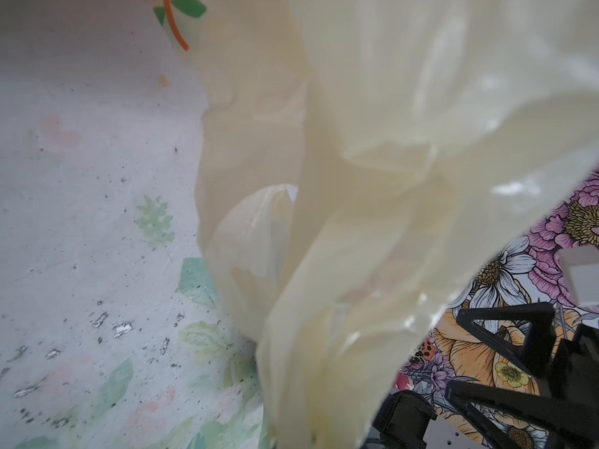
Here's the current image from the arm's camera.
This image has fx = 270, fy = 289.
which of point column 84, row 52 and point column 164, row 350 does the camera see from farther away
Use a full sentence.

As for point column 84, row 52 and point column 164, row 350, the farther away is point column 164, row 350.

which of point column 498, row 293 and point column 134, row 37 does the camera see from farther away
Use a full sentence.

As for point column 498, row 293 and point column 134, row 37, the farther away is point column 498, row 293.

which of point column 153, row 17 and point column 196, row 168 does the camera see from farther away
Use a full sentence.

As for point column 153, row 17 and point column 196, row 168, the farther away is point column 196, row 168.

